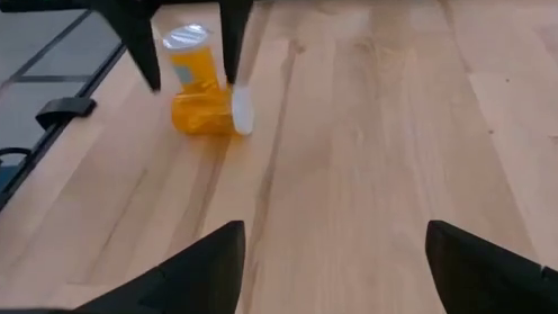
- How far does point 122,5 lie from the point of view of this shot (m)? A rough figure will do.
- roughly 0.26 m
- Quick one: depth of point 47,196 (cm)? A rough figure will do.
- roughly 33 cm
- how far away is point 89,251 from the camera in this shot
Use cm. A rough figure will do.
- roughly 28 cm
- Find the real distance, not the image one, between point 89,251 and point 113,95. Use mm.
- roughly 213 mm
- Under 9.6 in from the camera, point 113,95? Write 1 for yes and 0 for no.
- 0
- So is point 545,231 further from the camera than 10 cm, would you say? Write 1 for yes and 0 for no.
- 1
